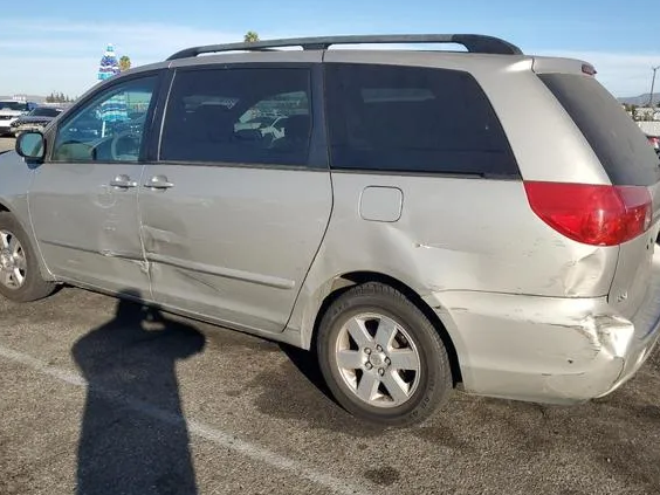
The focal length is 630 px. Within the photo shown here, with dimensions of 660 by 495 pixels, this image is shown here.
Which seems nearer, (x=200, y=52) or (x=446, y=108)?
(x=446, y=108)

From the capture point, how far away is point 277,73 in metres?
3.48

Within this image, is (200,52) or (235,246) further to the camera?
(200,52)

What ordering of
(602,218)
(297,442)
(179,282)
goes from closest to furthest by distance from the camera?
(602,218) → (297,442) → (179,282)

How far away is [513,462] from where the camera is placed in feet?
9.54

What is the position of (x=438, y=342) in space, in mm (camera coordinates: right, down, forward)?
(509, 446, 2955)

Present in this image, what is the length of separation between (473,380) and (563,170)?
40.9 inches

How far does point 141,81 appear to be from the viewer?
4039 millimetres

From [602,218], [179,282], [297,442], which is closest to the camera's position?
[602,218]

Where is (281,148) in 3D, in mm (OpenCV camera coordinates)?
(-260, -533, 3363)

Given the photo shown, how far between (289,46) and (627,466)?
2.81 metres

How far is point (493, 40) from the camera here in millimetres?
3078

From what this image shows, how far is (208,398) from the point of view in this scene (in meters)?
3.46

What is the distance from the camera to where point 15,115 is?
27.3 m

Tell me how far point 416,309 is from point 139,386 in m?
1.69

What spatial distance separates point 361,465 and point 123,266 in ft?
6.91

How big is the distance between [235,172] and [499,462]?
1994 millimetres

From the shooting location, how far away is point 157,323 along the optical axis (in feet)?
15.0

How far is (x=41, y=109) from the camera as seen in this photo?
84.9ft

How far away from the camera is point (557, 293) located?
2647 mm

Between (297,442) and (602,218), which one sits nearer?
(602,218)

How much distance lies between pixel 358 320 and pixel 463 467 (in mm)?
844

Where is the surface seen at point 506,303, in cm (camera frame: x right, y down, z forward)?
(77, 24, 274)
